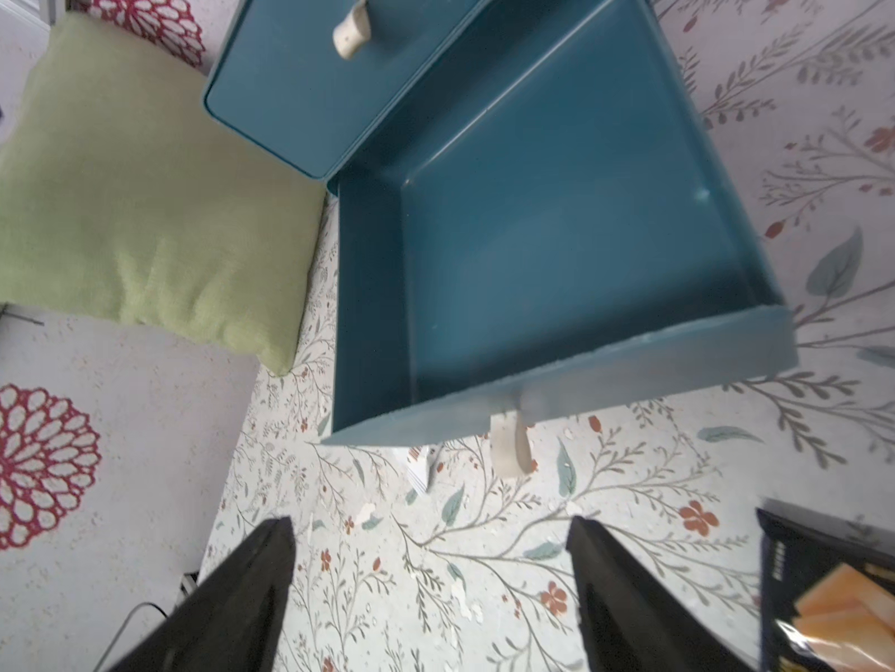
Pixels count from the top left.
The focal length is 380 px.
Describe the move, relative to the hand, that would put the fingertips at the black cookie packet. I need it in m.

Right 0.15 meters / down 0.05 meters / forward 0.01 meters.

